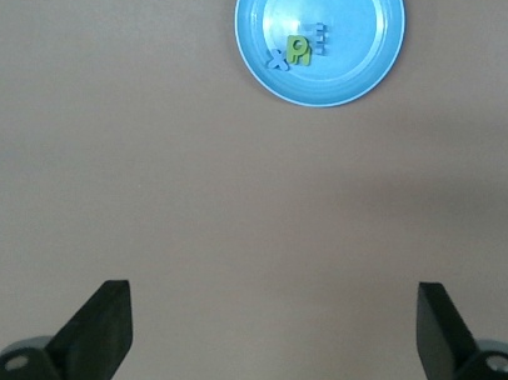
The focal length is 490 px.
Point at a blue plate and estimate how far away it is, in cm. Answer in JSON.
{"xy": [320, 20], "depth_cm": 58.6}
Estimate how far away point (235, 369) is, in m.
0.656
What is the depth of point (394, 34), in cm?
57.3
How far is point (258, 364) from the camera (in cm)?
65.5
